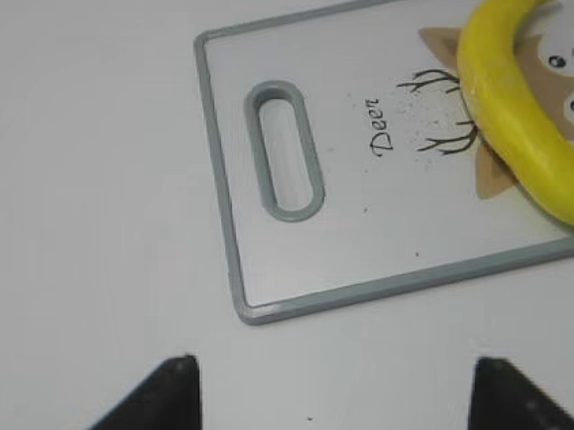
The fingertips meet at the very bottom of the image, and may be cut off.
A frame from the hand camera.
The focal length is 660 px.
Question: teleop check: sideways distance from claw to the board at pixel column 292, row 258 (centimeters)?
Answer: Left 2.2 centimeters.

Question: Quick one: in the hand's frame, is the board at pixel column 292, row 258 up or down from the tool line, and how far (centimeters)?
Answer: Down 8.4 centimeters.

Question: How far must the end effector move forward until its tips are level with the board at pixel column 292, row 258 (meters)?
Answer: About 0.270 meters.

